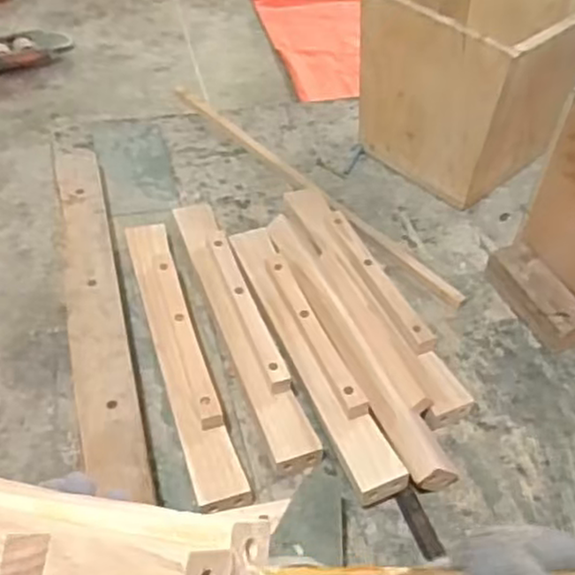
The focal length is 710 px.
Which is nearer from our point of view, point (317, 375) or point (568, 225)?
point (317, 375)

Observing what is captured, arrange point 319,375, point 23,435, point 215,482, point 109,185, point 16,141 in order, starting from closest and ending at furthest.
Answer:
point 215,482 < point 319,375 < point 109,185 < point 23,435 < point 16,141

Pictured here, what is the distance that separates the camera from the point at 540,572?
21.8cm

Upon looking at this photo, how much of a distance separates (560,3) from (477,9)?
0.454ft

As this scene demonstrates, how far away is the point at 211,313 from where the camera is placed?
794 mm

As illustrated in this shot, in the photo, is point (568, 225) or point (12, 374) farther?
point (12, 374)

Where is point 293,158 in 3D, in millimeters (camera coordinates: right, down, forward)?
(10, -188, 1054)

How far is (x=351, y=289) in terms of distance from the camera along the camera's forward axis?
0.792 m

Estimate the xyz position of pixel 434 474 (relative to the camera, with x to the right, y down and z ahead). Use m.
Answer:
(0.133, 0.170, 0.621)

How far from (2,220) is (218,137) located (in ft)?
4.440

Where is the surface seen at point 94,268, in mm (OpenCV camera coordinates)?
(-214, -20, 808)

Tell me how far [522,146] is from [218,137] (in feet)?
1.462

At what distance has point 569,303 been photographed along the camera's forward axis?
0.792m

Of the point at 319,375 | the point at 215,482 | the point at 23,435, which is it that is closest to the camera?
the point at 215,482

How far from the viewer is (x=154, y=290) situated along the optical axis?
77.9cm

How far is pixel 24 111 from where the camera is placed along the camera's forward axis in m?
2.672

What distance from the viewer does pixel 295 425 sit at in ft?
2.221

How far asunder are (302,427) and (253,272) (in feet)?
0.690

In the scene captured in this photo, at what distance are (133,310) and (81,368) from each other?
0.406 ft

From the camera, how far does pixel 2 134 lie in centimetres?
254.7

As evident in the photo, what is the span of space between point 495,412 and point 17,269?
1.629 m

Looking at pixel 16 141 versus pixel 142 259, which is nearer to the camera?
pixel 142 259

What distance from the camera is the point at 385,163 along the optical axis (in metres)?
1.051
